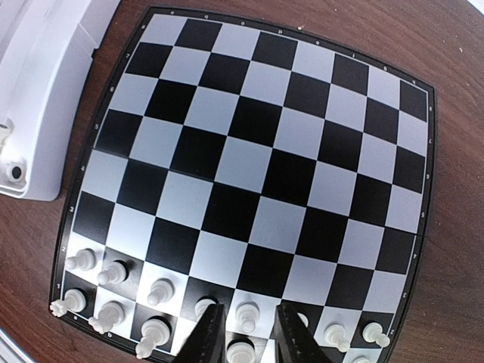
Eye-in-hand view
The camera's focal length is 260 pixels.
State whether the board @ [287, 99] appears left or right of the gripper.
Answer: Easy: right.
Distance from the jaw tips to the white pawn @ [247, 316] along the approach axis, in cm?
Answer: I'd say 4.2cm.
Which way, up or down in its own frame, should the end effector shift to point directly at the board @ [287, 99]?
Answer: For pointing at the board @ [287, 99], the required vertical shift in the gripper's frame is up.
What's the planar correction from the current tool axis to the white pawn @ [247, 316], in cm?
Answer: It's 0.1cm left and 5.8cm down in the gripper's frame.
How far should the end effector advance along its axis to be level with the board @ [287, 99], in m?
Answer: That'd be 0.122m.
